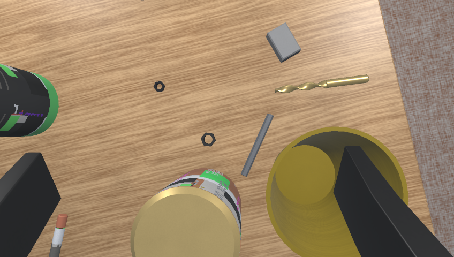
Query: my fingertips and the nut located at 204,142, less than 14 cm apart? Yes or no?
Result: no
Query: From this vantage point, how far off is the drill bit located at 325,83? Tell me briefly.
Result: 30.0 cm.
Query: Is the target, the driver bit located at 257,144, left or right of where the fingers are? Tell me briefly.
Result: Right.
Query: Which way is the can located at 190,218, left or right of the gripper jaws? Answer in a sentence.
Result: The answer is left.
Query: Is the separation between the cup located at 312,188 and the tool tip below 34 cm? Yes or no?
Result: yes
